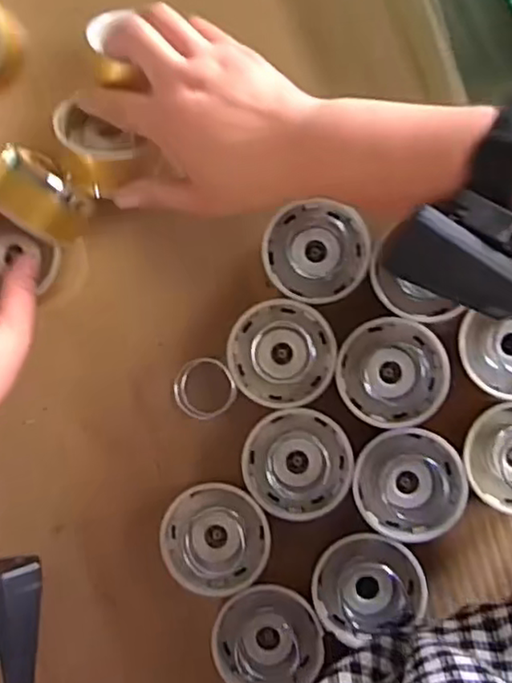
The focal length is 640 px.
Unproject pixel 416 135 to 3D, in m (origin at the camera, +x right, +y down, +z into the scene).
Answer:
(0.080, -0.103, 0.320)

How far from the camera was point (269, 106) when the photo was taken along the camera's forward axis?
0.343 metres

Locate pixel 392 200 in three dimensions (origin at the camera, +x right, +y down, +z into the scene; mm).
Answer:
(71, -74, 333)

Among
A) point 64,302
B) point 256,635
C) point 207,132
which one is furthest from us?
point 64,302

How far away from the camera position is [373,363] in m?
0.411

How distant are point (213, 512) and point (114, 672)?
0.131 metres

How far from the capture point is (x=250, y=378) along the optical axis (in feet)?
1.374

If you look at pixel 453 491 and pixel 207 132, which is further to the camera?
pixel 453 491

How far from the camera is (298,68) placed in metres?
0.449

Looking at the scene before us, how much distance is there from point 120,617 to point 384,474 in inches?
7.95

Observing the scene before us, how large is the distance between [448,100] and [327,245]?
0.447 ft

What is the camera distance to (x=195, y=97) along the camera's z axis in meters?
0.352

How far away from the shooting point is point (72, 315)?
1.440 feet

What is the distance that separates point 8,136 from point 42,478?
23.9 centimetres

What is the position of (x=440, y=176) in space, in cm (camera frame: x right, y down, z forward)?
(9.2, -8.2, 32.0)

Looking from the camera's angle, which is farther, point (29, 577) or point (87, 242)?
point (87, 242)

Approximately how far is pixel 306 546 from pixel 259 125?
0.835 feet

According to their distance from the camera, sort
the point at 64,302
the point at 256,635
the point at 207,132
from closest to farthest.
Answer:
the point at 207,132
the point at 256,635
the point at 64,302

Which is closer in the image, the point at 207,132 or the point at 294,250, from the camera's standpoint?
the point at 207,132

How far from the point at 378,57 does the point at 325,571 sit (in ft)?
1.134

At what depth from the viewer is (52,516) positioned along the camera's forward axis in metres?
0.428

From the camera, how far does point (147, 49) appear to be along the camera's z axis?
0.356 m

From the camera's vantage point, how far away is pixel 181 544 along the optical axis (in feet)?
1.344
